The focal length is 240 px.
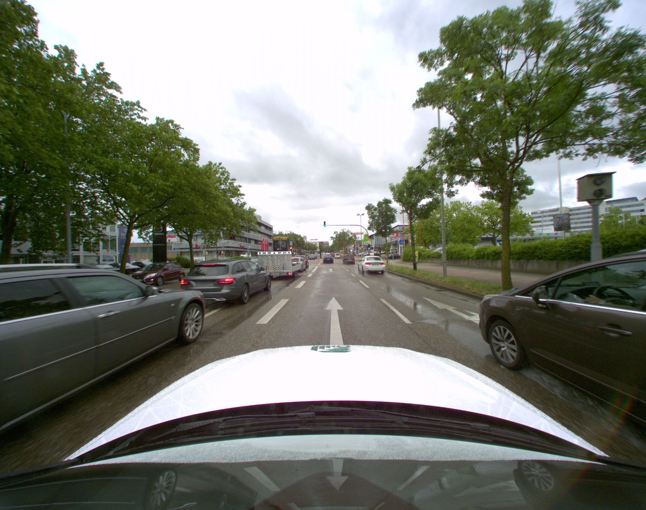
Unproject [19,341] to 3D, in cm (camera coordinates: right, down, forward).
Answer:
(-246, 70, 193)

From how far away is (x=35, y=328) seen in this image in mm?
2089

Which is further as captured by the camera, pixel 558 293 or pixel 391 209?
pixel 391 209

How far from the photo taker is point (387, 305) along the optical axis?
7.22m

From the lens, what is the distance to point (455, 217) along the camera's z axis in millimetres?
46601

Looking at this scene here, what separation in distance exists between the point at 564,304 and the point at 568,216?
1446 cm

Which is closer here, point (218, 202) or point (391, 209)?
point (218, 202)

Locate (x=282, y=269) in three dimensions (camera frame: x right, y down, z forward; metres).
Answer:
(-2.76, 0.97, 14.98)

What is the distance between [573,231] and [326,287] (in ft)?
40.4

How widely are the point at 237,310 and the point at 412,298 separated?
5736 millimetres

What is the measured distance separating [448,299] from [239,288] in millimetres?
6750

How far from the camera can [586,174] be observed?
537cm

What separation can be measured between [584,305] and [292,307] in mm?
6005

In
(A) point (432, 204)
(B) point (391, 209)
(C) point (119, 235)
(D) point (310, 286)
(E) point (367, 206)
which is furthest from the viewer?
(C) point (119, 235)

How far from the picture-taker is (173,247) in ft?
240

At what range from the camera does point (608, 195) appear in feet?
17.2

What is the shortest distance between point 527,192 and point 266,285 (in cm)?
1154

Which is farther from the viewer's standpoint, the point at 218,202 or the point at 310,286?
the point at 218,202

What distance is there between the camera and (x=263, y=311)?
6.65m

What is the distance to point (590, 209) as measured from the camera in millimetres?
5453

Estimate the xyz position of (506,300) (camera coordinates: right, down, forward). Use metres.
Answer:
(2.36, 0.62, 3.20)

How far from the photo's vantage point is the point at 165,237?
30.4 meters

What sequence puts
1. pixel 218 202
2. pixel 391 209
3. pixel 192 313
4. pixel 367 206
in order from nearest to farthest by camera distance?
pixel 192 313 < pixel 218 202 < pixel 391 209 < pixel 367 206
